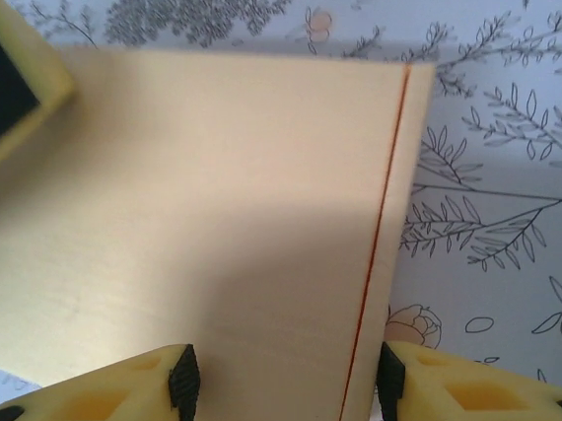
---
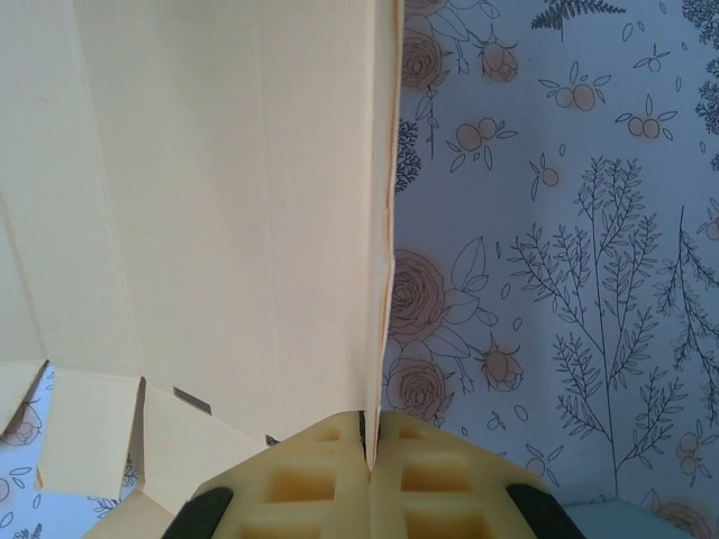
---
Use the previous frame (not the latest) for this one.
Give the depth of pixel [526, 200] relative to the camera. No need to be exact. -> 12 centimetres.
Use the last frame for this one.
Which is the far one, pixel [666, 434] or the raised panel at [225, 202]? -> Pixel [666, 434].
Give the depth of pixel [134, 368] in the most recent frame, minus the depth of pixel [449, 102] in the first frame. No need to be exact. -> 4 centimetres.
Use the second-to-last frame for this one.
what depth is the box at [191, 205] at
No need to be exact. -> 11 centimetres.
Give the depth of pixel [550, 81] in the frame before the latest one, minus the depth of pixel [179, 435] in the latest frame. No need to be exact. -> -4 centimetres.
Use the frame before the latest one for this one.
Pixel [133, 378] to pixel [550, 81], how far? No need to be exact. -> 15 centimetres.
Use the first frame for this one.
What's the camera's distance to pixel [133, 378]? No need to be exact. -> 7 centimetres.
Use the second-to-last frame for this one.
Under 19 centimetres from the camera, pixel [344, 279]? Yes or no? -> Yes.
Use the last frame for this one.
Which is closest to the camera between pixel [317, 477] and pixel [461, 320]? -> Pixel [317, 477].
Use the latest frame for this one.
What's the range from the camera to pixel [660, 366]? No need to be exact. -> 20 centimetres.
